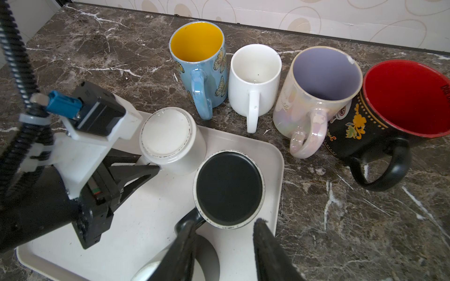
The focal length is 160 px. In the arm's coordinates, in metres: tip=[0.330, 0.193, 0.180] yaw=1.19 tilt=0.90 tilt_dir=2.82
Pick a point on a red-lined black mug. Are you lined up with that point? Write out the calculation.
Red-lined black mug: at (402, 102)
Spot straight below the gripper: (228, 223)
Gap right in the picture ≈ 0.256 m
Gap up in the picture ≈ 0.147 m
Picture right, in the arm's axes = (cos(yaw), sin(yaw)) = (cos(1.19), sin(1.19)) = (0.372, 0.928)
Picture up, in the arm's axes = (-sin(yaw), cos(yaw)) = (-0.928, 0.372)
Move = gap right · picture right + gap up · picture up = 0.256 · (0.372, 0.928) + 0.147 · (-0.928, 0.372) = (-0.041, 0.292) m
Goal = tip + move = (0.330, 0.193) + (-0.041, 0.292) = (0.289, 0.485) m
Length of the move = √((-0.041)² + 0.292²) = 0.295 m
Lined up (within 0.02 m)? 0.295 ≥ 0.02, so no
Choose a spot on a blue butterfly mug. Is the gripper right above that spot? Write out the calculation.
Blue butterfly mug: at (202, 72)
Spot straight below the gripper: (228, 223)
Gap right in the picture ≈ -0.035 m
Gap up in the picture ≈ 0.184 m
Picture right, in the arm's axes = (cos(yaw), sin(yaw)) = (cos(1.19), sin(1.19)) = (0.372, 0.928)
Picture up, in the arm's axes = (-sin(yaw), cos(yaw)) = (-0.928, 0.372)
Move = gap right · picture right + gap up · picture up = -0.035 · (0.372, 0.928) + 0.184 · (-0.928, 0.372) = (-0.184, 0.036) m
Goal = tip + move = (0.330, 0.193) + (-0.184, 0.036) = (0.146, 0.229) m
Length of the move = √((-0.184)² + 0.036²) = 0.187 m
Lined up (within 0.02 m)? 0.187 ≥ 0.02, so no
